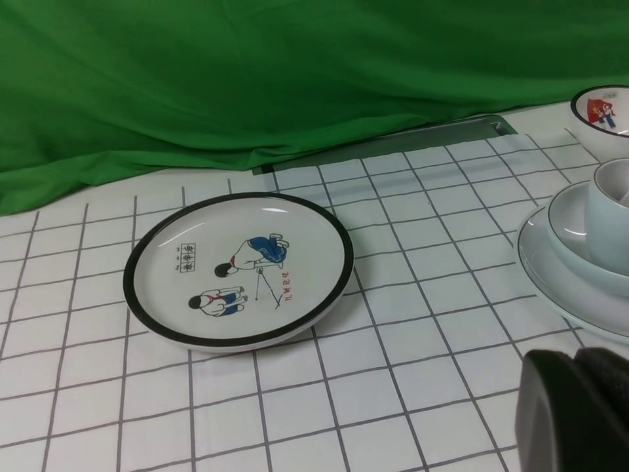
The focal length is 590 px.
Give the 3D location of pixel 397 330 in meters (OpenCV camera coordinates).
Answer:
(0.064, 0.072, 0.452)

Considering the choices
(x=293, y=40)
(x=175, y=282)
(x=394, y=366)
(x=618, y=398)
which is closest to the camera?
(x=618, y=398)

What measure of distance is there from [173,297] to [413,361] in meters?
0.200

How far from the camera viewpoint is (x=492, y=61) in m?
0.655

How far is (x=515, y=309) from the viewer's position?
1.507 ft

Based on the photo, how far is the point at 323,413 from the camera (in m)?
0.400

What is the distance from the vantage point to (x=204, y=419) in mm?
405

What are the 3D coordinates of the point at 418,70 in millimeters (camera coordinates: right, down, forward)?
(112, -179, 639)

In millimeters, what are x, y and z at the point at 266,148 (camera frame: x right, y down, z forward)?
(-51, -94, 638)

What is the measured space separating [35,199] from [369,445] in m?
0.419

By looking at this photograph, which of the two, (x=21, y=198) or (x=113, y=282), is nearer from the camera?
(x=113, y=282)

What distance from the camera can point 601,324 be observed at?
1.433ft

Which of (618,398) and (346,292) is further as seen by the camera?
(346,292)

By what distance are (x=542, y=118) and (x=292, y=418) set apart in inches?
18.38

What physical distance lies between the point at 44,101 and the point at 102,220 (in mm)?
133

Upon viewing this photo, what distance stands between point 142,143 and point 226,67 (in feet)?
0.400

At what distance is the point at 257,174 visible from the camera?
628 mm

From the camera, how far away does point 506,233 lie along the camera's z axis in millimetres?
528

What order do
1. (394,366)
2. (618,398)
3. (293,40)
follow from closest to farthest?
(618,398)
(394,366)
(293,40)

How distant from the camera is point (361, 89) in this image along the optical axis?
2.081ft

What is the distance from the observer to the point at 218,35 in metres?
0.579

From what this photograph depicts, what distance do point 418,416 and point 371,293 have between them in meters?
0.118
